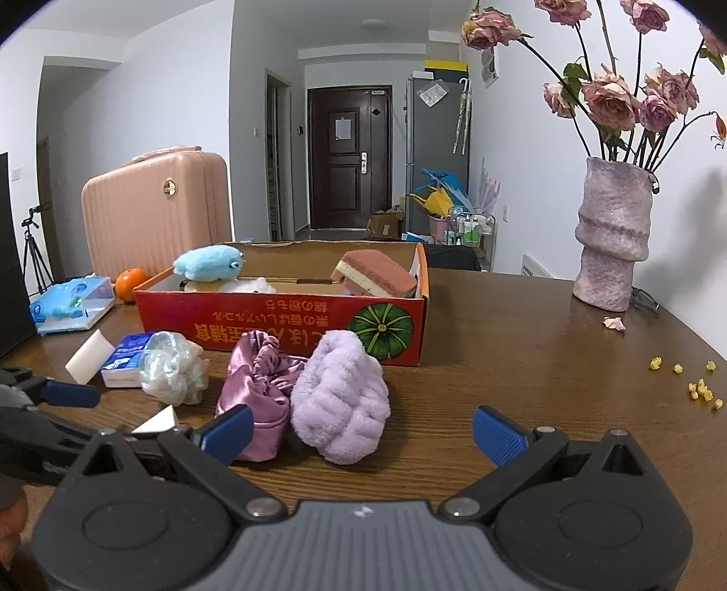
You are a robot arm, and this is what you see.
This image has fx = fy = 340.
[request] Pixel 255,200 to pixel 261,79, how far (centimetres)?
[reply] ~132.4cm
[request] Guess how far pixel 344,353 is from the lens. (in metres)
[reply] ~0.218m
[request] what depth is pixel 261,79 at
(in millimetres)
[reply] ~2618mm
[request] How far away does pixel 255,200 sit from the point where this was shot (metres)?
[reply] ~3.013m
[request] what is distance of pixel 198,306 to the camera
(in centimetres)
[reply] ~31.8cm
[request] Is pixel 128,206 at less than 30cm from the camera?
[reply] No
